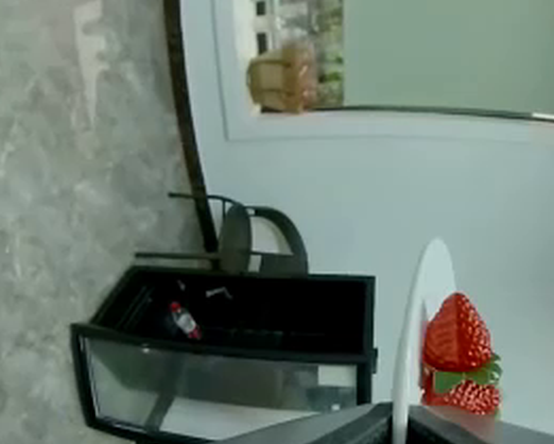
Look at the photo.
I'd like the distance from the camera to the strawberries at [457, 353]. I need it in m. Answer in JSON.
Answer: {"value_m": 0.12}
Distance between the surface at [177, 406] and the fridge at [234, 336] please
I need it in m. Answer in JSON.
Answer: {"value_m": 0.42}
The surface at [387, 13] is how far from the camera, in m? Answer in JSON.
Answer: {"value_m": 1.43}
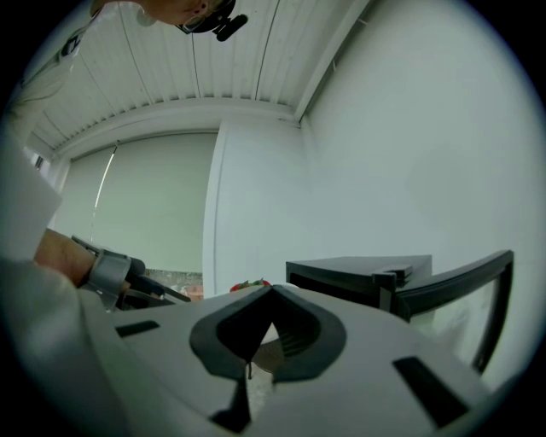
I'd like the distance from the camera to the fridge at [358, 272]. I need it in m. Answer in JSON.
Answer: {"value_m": 0.21}
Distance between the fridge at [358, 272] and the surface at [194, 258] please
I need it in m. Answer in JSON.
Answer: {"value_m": 1.30}
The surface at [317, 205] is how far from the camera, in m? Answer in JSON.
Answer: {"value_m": 1.21}
